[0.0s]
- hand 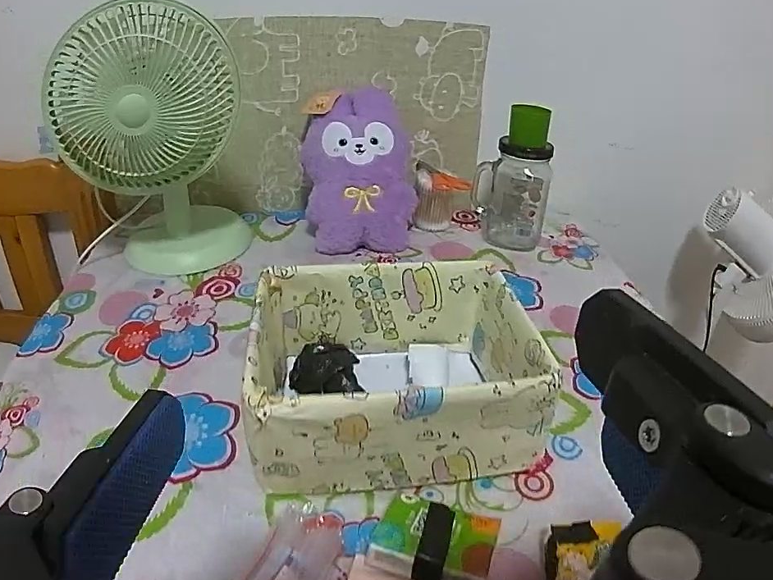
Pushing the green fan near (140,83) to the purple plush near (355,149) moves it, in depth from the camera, farther
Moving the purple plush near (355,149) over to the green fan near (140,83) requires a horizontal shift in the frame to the left.
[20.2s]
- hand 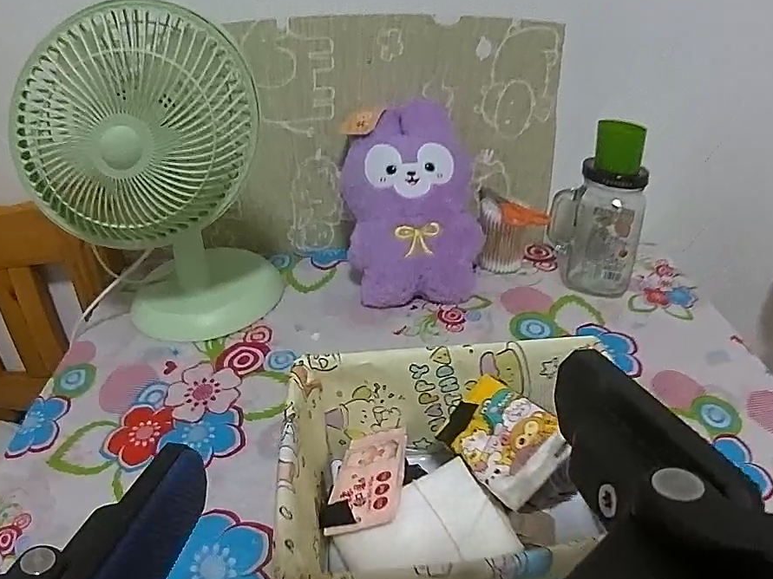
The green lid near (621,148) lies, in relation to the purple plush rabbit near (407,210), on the right side of it in the image.
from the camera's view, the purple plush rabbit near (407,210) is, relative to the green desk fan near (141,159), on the right.
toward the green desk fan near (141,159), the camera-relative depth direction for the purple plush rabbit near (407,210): closer
